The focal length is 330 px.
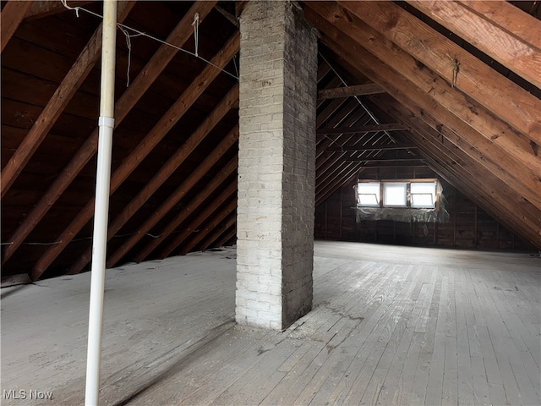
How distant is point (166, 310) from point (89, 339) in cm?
189

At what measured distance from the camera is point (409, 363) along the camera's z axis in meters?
2.30

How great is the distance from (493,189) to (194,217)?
4775 mm

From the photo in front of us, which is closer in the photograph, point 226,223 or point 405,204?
point 226,223

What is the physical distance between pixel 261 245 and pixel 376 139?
313 inches

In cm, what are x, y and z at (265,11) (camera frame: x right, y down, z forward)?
(-4, -170, 294)

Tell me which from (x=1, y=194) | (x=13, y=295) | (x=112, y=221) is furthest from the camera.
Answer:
(x=112, y=221)

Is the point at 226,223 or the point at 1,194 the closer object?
the point at 1,194

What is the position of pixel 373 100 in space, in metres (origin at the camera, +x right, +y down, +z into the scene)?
(1.60, -1.60, 5.18)

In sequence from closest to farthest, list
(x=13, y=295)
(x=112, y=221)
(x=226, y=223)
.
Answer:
(x=13, y=295) → (x=112, y=221) → (x=226, y=223)

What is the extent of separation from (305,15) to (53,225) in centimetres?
386

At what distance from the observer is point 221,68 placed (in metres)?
3.42

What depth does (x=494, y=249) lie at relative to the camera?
9.70 metres

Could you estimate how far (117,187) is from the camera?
4219 mm

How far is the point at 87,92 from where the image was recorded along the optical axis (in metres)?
3.19

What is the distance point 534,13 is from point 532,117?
0.46m

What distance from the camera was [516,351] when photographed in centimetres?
254

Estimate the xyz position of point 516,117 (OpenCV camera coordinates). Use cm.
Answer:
(124, -43, 167)

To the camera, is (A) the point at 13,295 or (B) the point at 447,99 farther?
(A) the point at 13,295

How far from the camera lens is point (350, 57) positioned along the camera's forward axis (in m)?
3.47

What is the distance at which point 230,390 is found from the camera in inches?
75.8

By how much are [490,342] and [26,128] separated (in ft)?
14.5

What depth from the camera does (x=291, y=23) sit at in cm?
295
